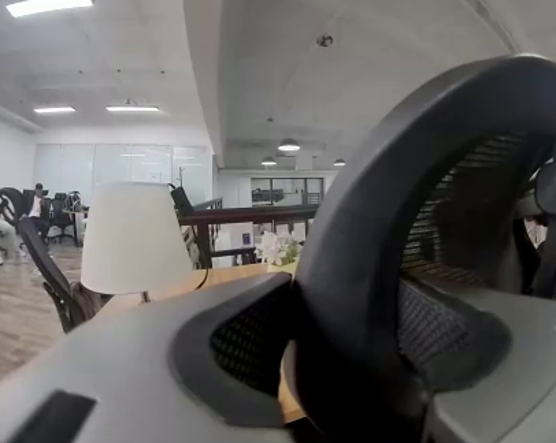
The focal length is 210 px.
### Need to know how much deeper pixel column 266, row 92 is than pixel column 358, row 25. Answer in metres.
Something like 2.00m.

### Need to know how much deeper pixel column 262, row 51 is than pixel column 437, row 6. Answer in metres.
Something like 1.46m.

### Need to know how much deeper pixel column 173, row 26 is than pixel column 415, row 7. Answer in metres.
Something like 0.96m.

